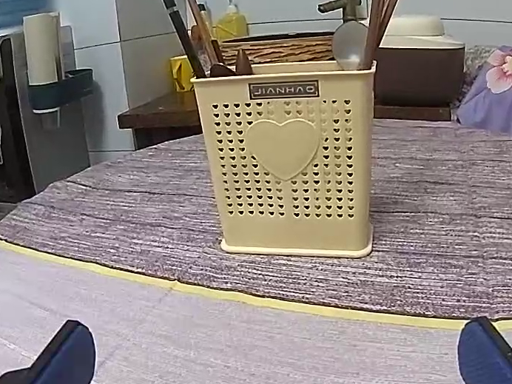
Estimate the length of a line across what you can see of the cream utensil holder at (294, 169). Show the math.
Actual size ≈ 13.0 cm
Edges: (208, 157), (370, 159)
Apparent size = √((370 − 208)² + (159 − 157)²) = 162 px
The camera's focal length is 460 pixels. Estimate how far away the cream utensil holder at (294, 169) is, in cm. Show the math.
Depth = focal length × actual size ÷ apparent size = 460 × 13.0 ÷ 162 = 36.9 cm
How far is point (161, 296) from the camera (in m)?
0.343
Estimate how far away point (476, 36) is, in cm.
122.0
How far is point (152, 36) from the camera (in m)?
1.225
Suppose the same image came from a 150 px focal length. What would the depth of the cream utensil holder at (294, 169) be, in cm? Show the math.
Depth = focal length × actual size ÷ apparent size = 150 × 13.0 ÷ 162 = 12.0 cm
